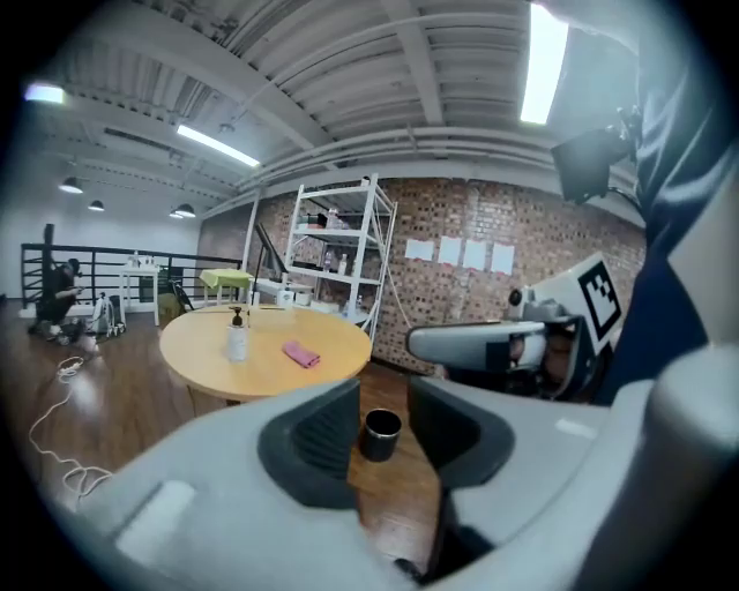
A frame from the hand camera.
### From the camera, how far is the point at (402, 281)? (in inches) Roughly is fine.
72 in

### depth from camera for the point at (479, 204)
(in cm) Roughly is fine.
149 cm

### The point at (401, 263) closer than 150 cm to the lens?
nope

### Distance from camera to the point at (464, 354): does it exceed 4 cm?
yep

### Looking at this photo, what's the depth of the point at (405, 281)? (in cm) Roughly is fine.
181 cm

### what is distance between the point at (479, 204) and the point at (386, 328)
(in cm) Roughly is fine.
164 cm

